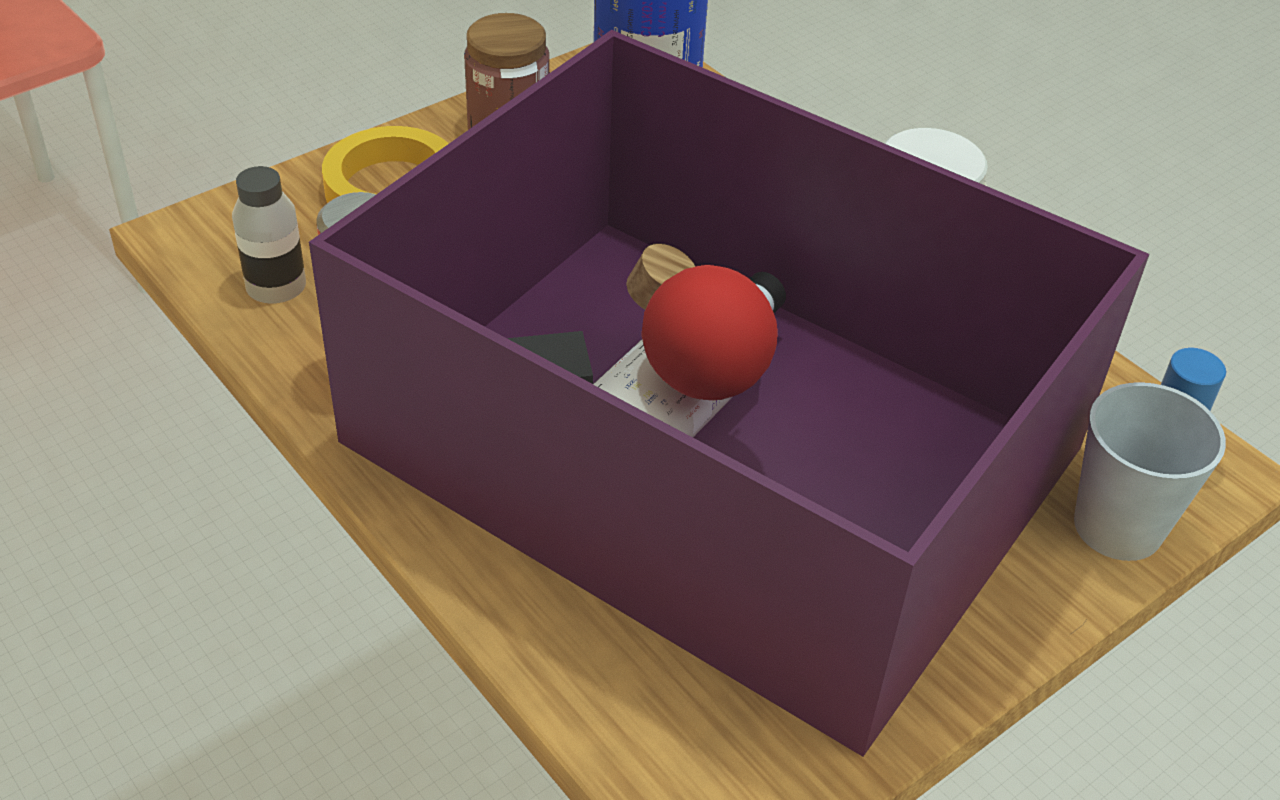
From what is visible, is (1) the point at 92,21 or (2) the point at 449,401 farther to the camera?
(1) the point at 92,21

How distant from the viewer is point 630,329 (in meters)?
1.09

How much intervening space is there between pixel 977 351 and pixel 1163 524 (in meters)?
0.17

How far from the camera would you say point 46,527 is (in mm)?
2141

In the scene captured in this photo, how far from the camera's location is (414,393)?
2.996ft

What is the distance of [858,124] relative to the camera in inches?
115.17

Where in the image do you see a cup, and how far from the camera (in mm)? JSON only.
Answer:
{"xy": [1149, 440], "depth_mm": 964}

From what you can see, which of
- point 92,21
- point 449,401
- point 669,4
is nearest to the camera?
point 449,401

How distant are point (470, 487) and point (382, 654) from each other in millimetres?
1134

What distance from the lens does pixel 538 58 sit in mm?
1190

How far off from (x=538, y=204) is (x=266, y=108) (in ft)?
6.45

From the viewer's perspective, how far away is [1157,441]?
962mm

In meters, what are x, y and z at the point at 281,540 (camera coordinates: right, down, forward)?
(-0.506, 0.198, 2.141)

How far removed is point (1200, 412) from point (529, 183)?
0.47 m

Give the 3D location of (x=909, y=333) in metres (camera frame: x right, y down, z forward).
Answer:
(0.187, -0.046, 1.053)

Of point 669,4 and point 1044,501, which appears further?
point 669,4

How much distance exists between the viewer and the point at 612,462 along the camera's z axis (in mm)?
831

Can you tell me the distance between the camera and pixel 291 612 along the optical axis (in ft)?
6.73
